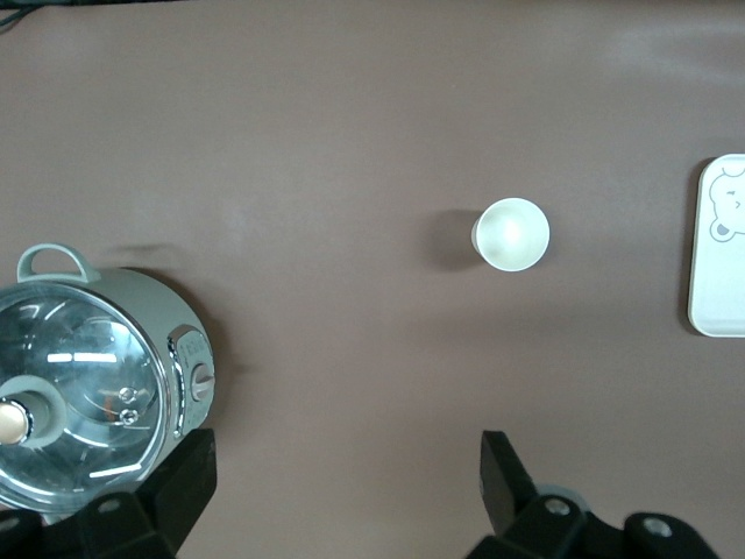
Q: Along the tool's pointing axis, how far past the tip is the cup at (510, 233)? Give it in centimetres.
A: The cup at (510, 233): 35.4 cm.
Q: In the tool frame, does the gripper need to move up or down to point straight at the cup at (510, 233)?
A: Move up.
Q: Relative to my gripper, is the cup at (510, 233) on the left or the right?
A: Hmm, right.
